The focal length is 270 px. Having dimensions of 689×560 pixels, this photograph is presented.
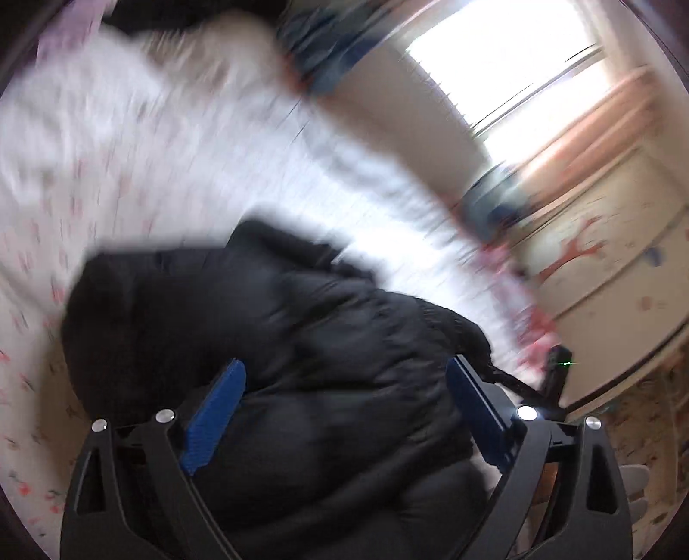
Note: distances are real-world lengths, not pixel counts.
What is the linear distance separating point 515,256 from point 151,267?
1958 mm

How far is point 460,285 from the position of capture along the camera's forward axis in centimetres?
86.2

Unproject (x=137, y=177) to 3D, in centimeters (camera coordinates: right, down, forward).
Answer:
(-24.7, -13.1, 22.2)

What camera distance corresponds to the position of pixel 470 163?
112.8 centimetres

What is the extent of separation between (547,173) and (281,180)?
1.43 m

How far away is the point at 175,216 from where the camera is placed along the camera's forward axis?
0.25m

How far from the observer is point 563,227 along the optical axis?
132.7 cm

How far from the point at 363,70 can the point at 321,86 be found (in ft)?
0.66

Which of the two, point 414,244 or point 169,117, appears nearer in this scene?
point 169,117

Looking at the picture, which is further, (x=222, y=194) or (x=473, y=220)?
(x=473, y=220)

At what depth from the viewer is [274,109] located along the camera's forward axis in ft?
1.86

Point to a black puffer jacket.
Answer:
(280, 328)

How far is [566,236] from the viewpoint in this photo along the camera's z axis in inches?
50.86

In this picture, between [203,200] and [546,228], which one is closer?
[203,200]

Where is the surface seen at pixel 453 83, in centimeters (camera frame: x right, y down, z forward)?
(50.6, -95.5, 89.6)

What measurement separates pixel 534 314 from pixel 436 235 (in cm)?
64.4

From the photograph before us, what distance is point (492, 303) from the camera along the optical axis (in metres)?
1.01

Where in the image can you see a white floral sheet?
(86,181)

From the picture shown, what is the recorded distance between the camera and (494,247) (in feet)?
3.77

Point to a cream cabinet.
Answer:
(603,267)

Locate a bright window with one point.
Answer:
(495, 65)
